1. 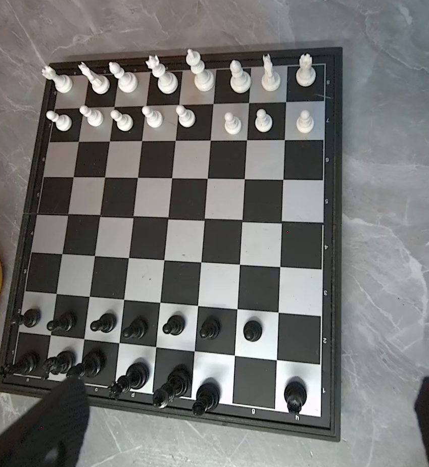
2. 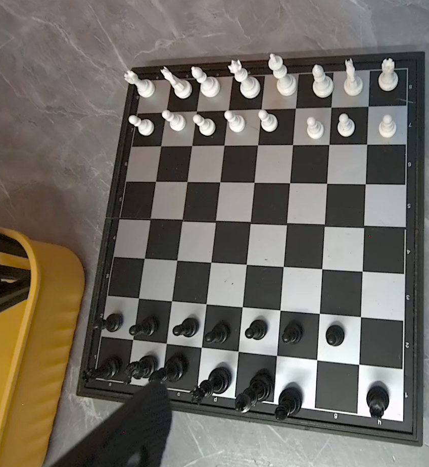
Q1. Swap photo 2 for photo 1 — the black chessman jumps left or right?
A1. left

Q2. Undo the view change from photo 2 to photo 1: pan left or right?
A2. left

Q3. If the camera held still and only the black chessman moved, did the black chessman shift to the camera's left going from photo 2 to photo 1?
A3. yes

